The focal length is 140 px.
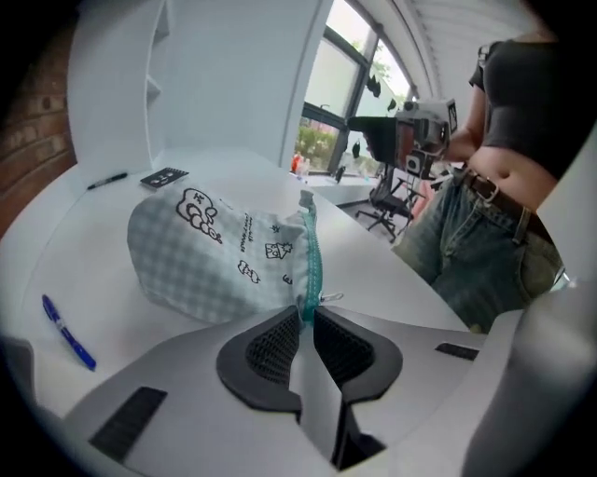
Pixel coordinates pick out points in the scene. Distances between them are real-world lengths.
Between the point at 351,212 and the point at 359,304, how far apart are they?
2167mm

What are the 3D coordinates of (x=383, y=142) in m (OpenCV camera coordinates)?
(0.145, -0.172, 0.204)

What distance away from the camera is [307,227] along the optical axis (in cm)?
15.6

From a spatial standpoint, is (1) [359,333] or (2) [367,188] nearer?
(1) [359,333]

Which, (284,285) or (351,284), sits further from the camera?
(351,284)

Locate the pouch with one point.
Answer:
(210, 251)

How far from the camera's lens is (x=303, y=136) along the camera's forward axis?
130.1cm

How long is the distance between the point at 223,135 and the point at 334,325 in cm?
95.1

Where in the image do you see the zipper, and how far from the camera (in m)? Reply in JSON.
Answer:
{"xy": [312, 257], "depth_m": 0.136}

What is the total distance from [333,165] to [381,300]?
200.3 cm

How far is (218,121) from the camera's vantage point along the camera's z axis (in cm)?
55.7

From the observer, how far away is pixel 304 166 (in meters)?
1.374

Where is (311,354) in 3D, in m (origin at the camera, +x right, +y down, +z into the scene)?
(0.006, 0.092, 0.092)

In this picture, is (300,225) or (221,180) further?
(221,180)

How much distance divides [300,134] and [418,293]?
1.599 meters

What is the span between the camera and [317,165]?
171.8cm

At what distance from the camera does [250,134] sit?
2.370ft

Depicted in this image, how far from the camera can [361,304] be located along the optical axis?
0.138 metres

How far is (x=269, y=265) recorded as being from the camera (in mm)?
136
